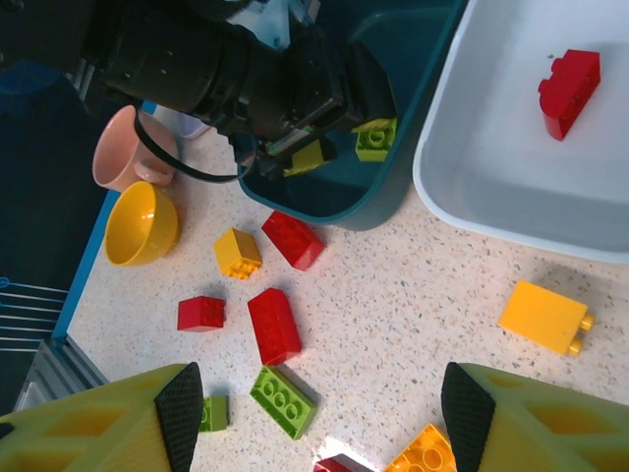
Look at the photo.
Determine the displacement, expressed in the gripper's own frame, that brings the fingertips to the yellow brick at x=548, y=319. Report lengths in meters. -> 0.132 m right, then 0.065 m down, then 0.109 m forward
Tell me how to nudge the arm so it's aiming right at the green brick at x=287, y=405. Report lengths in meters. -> 0.027 m left, then 0.203 m down
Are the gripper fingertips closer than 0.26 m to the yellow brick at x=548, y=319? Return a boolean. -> true
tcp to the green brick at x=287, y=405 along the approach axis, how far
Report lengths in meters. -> approximately 0.166 m
